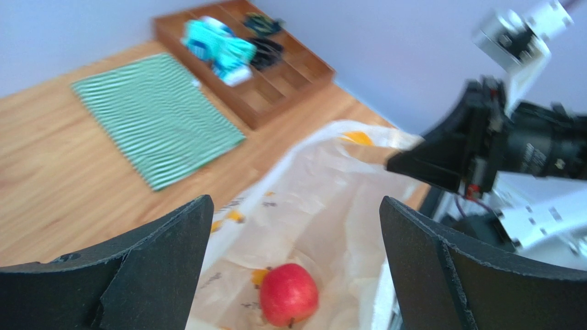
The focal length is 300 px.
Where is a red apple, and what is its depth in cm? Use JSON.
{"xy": [288, 291], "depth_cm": 36.7}
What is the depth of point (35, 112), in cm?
51.5
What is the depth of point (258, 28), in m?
0.72
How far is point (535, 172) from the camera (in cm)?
25.5
